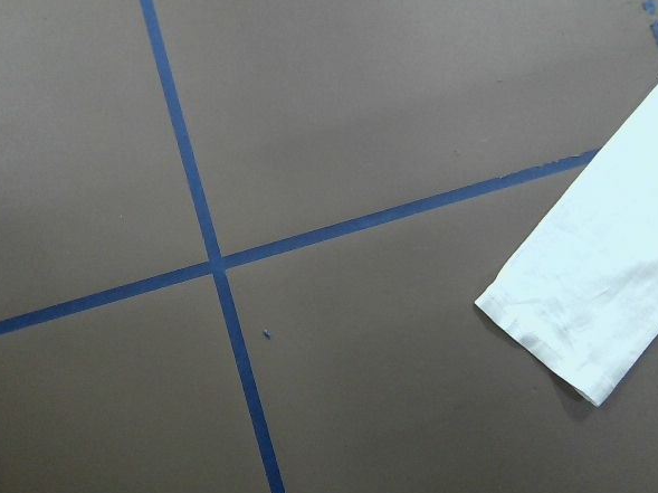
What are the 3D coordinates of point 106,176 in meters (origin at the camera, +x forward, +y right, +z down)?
(0.400, -0.172, -0.054)

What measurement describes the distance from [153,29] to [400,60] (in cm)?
20.0

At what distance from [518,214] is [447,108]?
101 millimetres

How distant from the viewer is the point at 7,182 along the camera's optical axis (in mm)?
396

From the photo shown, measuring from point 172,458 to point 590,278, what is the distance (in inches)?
13.45

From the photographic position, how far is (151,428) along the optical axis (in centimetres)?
37.8

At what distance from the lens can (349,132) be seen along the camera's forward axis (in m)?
0.412

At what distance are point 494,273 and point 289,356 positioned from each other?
0.169 meters

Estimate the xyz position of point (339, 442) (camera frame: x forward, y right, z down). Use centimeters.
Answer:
(38.2, 0.7, 14.4)

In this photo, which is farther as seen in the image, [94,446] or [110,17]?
[110,17]

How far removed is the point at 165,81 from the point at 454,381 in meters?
0.323

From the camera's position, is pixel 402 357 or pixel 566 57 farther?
pixel 566 57

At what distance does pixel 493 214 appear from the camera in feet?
1.340

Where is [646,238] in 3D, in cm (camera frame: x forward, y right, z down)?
(40.9, 24.9, -0.6)

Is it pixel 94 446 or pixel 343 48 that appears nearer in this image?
pixel 94 446

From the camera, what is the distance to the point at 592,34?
0.430 m

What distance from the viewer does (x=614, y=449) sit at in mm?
389

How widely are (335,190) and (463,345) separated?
0.503ft

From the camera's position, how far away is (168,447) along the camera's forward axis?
0.377 m

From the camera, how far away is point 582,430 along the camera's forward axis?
1.280ft

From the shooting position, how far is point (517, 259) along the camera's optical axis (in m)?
0.404
